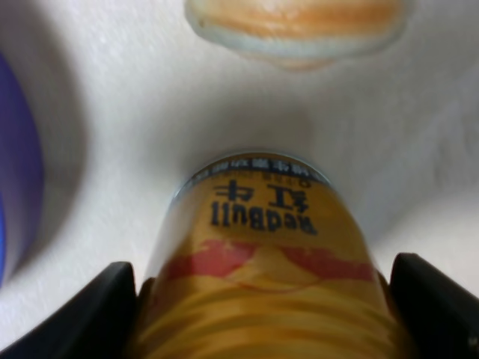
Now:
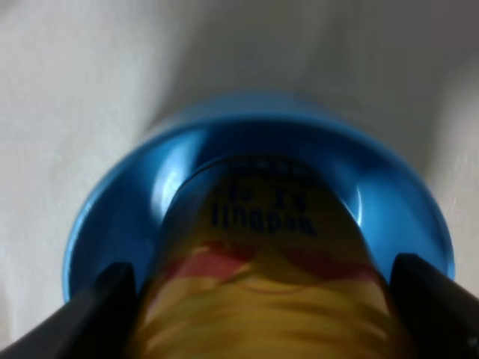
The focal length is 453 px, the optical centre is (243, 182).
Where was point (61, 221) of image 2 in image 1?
out of view
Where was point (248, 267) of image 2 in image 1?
moved
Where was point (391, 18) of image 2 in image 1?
out of view
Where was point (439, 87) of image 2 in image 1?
out of view
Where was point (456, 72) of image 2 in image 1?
out of view
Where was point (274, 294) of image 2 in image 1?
moved
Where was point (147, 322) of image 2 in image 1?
on the gripper
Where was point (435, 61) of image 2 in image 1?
out of view
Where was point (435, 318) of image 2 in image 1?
on the gripper
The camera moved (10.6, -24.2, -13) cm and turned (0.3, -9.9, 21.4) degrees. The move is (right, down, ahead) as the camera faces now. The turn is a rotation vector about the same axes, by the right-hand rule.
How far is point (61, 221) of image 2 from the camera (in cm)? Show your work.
In image 1: out of view, so can't triangulate
Depth by eye: about 18.6 cm
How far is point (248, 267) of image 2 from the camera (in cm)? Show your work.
In image 1: it moved, so can't triangulate
Depth by eye: about 10.4 cm
